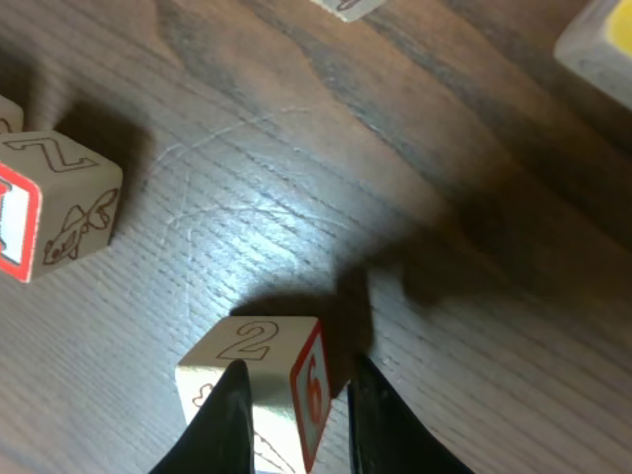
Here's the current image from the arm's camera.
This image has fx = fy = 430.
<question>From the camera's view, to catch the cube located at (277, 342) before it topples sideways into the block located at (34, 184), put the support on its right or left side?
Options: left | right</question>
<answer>left</answer>
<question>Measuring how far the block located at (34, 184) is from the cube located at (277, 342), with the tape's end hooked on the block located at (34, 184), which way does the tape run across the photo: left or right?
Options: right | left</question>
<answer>right</answer>
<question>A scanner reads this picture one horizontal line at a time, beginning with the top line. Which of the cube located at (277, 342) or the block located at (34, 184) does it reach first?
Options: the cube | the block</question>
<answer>the block</answer>
